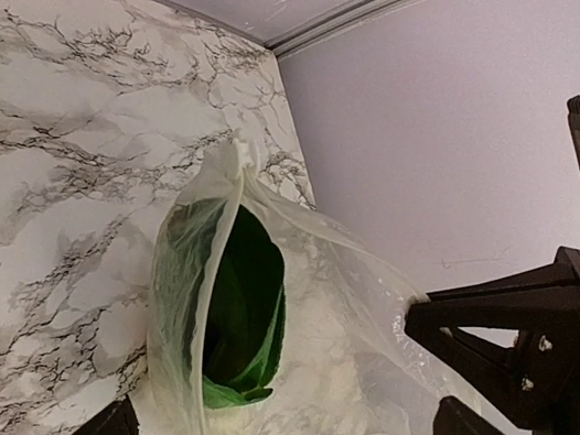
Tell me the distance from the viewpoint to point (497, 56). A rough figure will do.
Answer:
approx. 19 inches
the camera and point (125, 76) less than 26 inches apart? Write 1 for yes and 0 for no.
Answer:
1
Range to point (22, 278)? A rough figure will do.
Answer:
approx. 8 inches
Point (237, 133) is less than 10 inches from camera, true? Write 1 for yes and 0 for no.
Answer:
0
